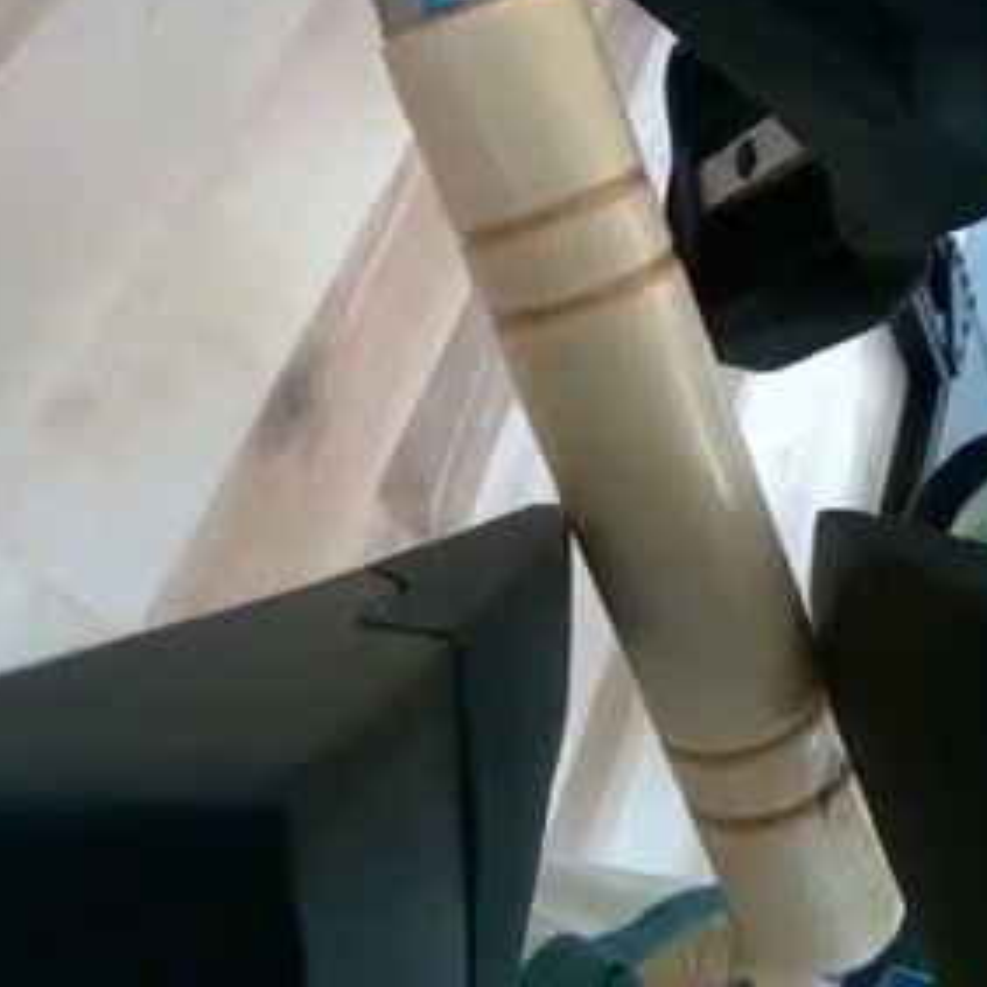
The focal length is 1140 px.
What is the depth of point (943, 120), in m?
0.12
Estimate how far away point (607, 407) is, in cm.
9.4
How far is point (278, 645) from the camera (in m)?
0.06
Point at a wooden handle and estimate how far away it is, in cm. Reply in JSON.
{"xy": [498, 71], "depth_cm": 8.6}
